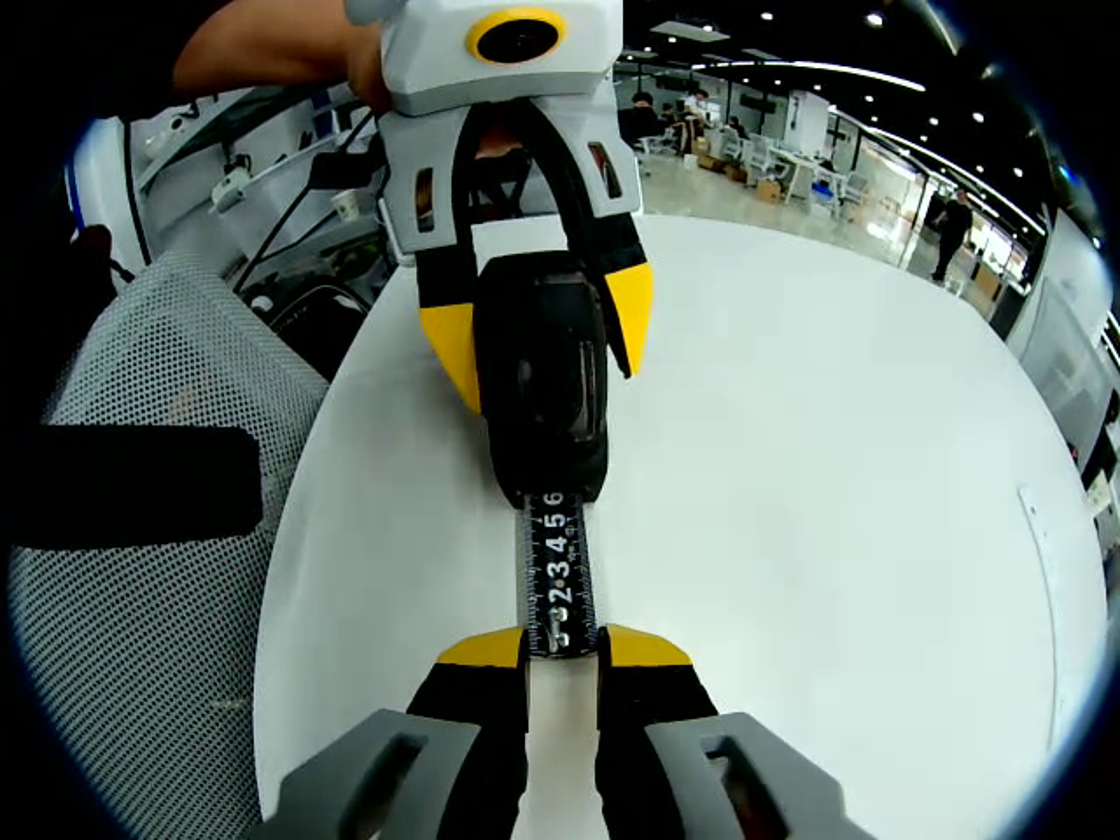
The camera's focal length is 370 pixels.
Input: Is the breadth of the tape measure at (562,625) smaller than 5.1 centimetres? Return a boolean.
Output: true
